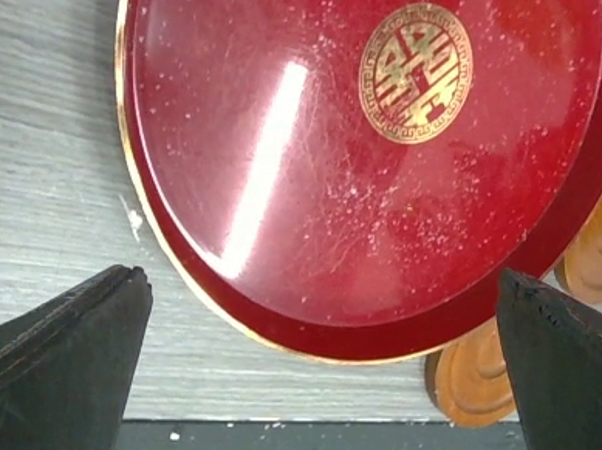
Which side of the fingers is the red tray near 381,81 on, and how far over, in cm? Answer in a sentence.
The left/right displacement of the red tray near 381,81 relative to the tool tip is 2.9 centimeters to the right.
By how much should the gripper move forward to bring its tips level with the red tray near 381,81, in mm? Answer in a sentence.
Moving straight along its axis, the tool tip reaches the level of the red tray near 381,81 after 156 millimeters.
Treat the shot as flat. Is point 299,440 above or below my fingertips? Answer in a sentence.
In the shot, point 299,440 is below the fingertips.
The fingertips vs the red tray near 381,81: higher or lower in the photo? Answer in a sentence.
The fingertips are lower in the photo.
